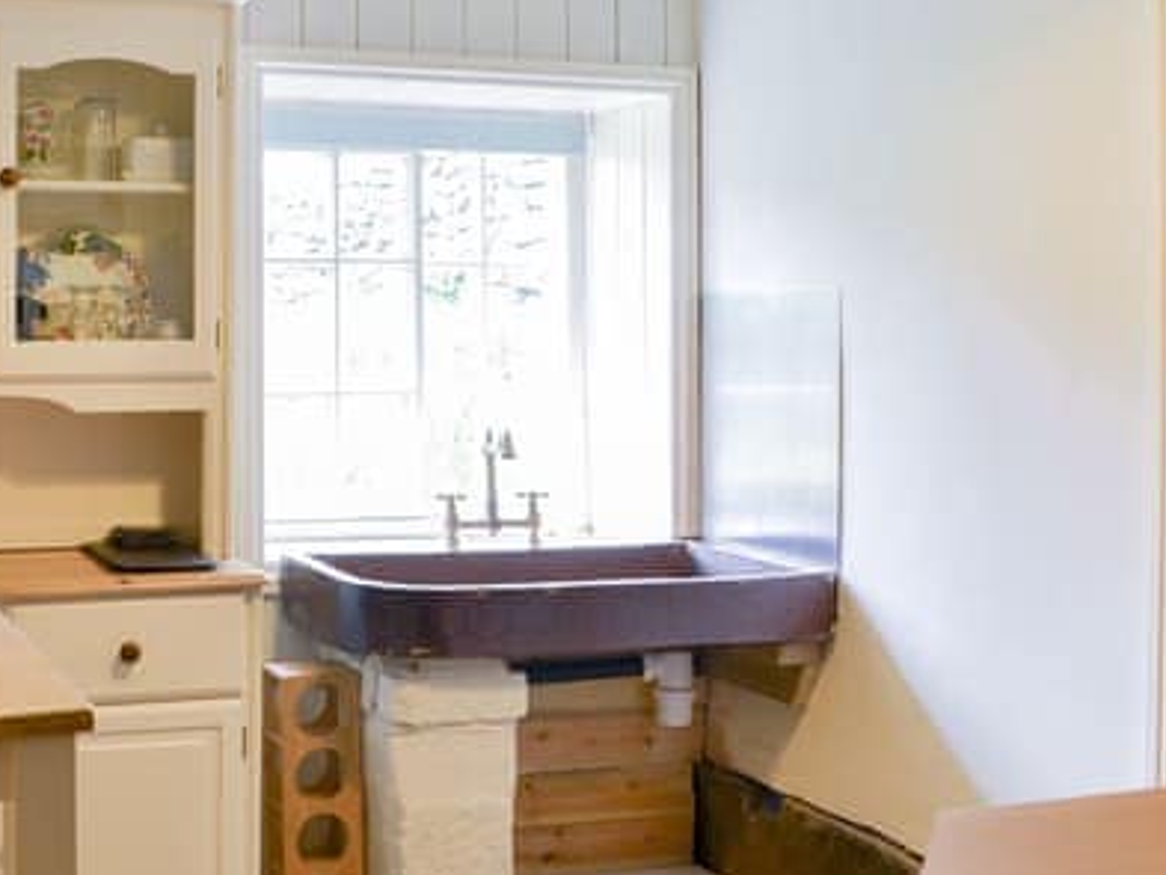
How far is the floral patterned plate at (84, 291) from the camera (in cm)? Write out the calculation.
Opposite edges: (16, 285), (148, 286)
Real size ≈ 24.2 cm
Size in the image = √((148 - 16)² + (286 - 285)²) = 132 px
Focal length ≈ 1940 px
Depth = focal length · real size / size in the image = 1940 · 24.2 / 132 = 355.7 cm
